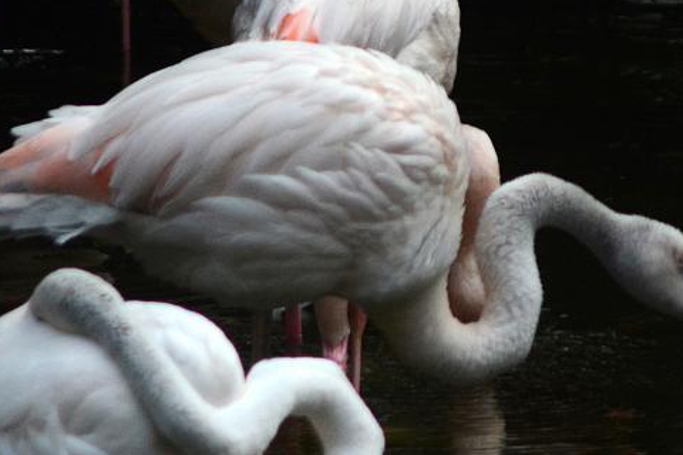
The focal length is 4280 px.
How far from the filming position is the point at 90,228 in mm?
8372

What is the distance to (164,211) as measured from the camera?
8.25 metres

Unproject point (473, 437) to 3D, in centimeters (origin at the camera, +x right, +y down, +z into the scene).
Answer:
(29, 45, 926)

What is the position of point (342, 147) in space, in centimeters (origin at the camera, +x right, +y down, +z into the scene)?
(0, -15, 814)

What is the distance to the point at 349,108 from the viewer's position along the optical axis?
27.0ft

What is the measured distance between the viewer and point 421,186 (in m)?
8.32

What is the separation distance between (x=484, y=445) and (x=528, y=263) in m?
0.48

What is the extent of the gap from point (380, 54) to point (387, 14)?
3.47ft

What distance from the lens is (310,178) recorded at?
8.13 meters

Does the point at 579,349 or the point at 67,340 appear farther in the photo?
the point at 579,349

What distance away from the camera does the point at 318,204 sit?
26.8ft

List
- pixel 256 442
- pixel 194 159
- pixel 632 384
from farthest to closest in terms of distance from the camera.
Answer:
1. pixel 632 384
2. pixel 194 159
3. pixel 256 442

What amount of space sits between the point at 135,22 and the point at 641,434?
8443mm

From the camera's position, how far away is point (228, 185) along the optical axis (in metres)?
8.17

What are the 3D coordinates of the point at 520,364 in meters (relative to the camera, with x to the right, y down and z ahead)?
(0.42, 0.32, 10.01)

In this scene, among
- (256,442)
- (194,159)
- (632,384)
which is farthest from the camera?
(632,384)

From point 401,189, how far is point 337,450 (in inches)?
70.6

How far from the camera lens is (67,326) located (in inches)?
252

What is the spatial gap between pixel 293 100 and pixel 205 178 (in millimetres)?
233

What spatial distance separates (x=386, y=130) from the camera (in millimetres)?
8208

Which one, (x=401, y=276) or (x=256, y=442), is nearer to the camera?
(x=256, y=442)

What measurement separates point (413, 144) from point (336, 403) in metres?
1.87
